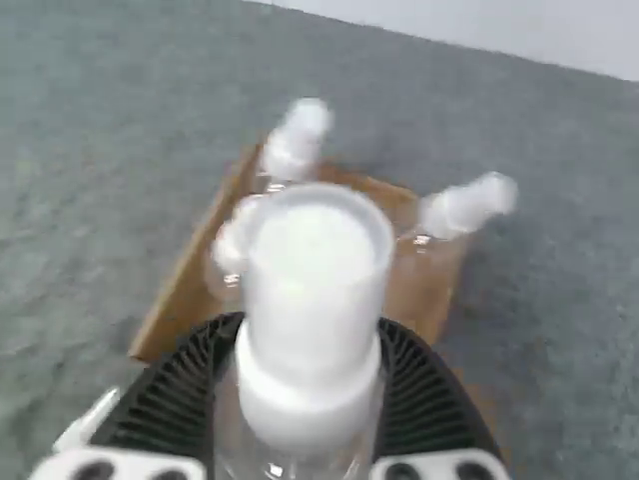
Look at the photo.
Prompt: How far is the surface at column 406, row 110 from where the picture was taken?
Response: 0.465 m.

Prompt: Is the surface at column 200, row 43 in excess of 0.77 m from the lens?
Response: No.

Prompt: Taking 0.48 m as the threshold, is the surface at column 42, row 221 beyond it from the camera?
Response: No.

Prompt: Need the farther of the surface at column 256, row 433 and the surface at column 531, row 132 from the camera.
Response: The surface at column 531, row 132.

